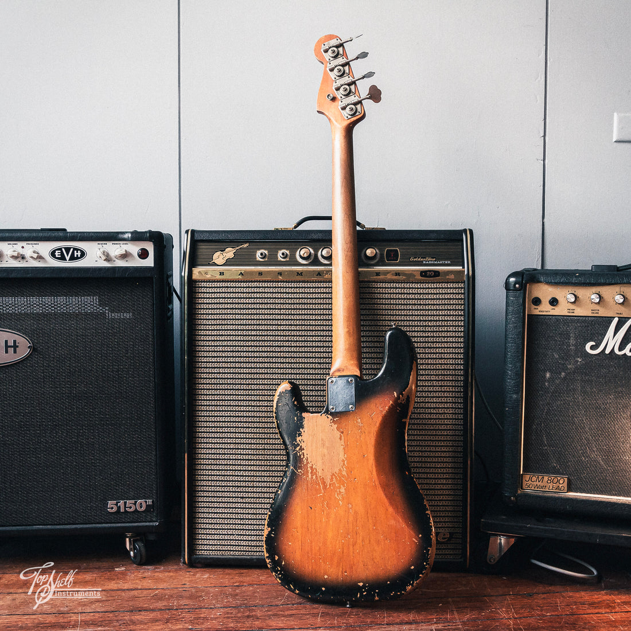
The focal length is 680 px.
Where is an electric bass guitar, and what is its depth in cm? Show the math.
Position in the image: (357, 428)
Edge pixels: (339, 39), (353, 600)
Apparent span = sqrt((353 - 339)**2 + (600 - 39)**2) = 561 px
Real span ~ 110.6 cm
Depth = focal length * real span / apparent span = 680 * 110.6 / 561 = 134.1 cm
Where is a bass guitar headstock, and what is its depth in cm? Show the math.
Position in the image: (341, 83)
Edge pixels: (329, 35), (351, 125)
Apparent span = sqrt((351 - 329)**2 + (125 - 35)**2) = 93 px
Real span ~ 20.3 cm
Depth = focal length * real span / apparent span = 680 * 20.3 / 93 = 148.4 cm
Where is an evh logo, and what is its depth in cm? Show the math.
Position in the image: (67, 253)
Edge pixels: (49, 253), (87, 253)
Apparent span = 87 - 49 = 38 px
Real span ~ 8.3 cm
Depth = focal length * real span / apparent span = 680 * 8.3 / 38 = 148.5 cm
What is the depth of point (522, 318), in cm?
144.6
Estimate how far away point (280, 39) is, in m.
1.85
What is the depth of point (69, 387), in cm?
149.3
